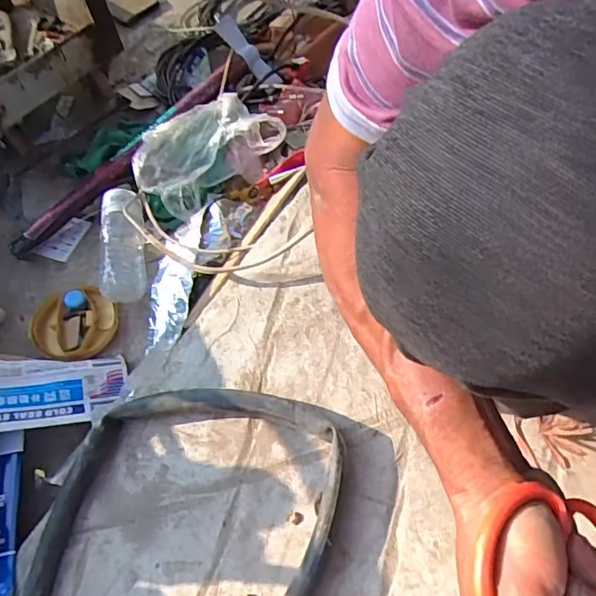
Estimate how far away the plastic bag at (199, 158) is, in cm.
89.1
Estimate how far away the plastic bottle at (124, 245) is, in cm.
85.4
